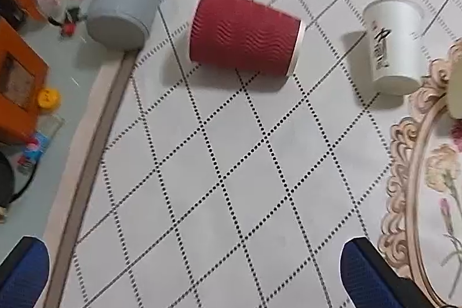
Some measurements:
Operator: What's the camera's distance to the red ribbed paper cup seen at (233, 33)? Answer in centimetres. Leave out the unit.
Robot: 34
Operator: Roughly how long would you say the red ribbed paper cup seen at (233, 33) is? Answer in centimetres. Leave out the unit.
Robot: 11
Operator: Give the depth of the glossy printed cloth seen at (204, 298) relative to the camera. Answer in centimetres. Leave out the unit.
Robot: 32
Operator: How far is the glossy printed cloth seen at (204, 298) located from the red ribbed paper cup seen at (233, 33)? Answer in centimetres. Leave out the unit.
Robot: 26
